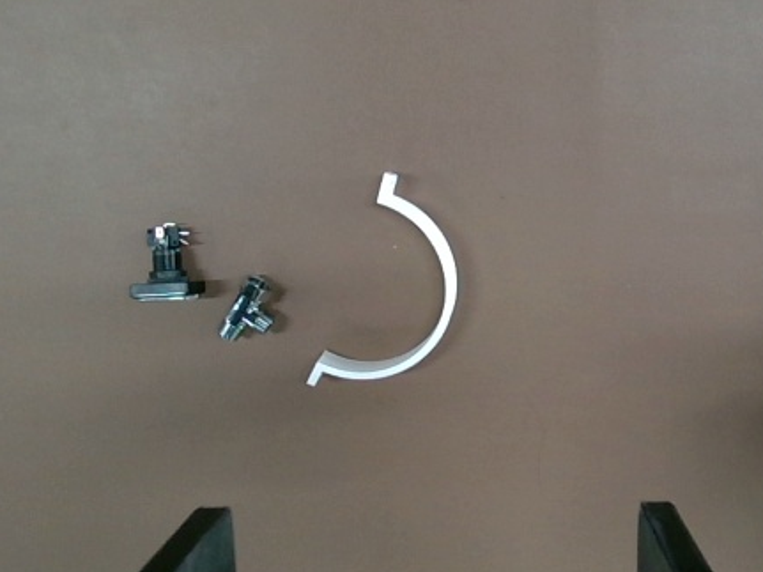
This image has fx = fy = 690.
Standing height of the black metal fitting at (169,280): 1.9 centimeters
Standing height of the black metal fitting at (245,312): 1.7 centimeters
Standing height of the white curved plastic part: 1.8 centimeters
